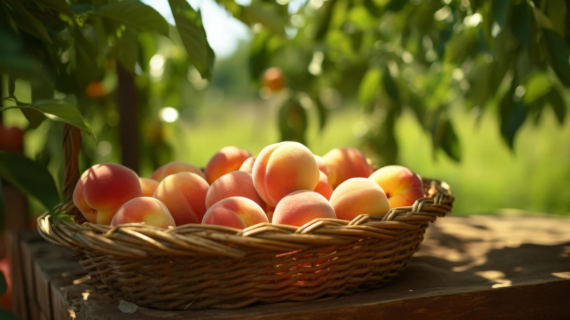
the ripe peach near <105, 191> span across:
0.08 metres
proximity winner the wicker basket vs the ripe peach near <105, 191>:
the wicker basket
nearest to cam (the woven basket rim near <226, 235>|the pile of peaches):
the woven basket rim
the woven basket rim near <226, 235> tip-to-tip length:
0.40 metres
